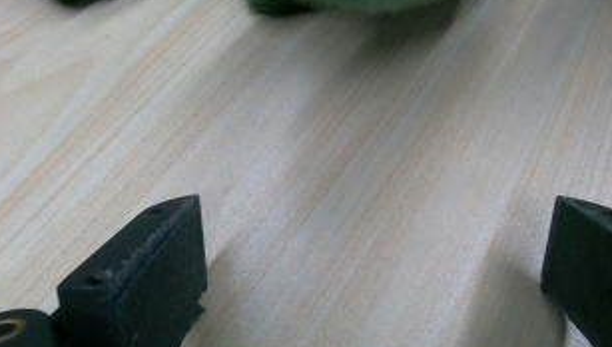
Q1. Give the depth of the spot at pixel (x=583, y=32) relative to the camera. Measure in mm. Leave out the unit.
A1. 139

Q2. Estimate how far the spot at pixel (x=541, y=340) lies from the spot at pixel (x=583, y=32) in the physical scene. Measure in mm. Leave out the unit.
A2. 104

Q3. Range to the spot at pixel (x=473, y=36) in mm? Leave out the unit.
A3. 141

